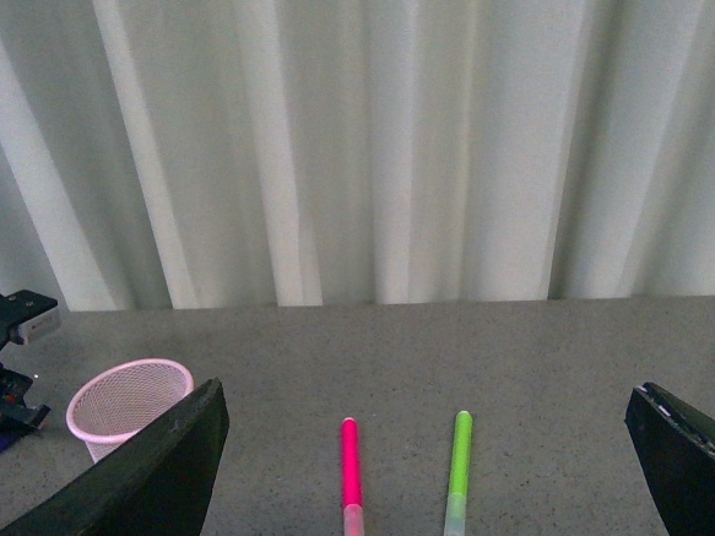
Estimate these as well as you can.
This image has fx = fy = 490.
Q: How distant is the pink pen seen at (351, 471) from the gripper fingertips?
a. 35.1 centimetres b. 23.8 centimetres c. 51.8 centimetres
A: a. 35.1 centimetres
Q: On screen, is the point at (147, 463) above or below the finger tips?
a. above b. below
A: b. below
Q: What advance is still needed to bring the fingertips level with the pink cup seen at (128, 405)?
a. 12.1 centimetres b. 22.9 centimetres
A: b. 22.9 centimetres
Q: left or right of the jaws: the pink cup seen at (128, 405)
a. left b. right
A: a. left
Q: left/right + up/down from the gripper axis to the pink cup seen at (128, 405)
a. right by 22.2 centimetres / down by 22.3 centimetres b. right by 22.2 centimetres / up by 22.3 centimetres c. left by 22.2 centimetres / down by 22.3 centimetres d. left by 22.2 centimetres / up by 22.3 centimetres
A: c. left by 22.2 centimetres / down by 22.3 centimetres
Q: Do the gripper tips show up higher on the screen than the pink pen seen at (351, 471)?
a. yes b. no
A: a. yes
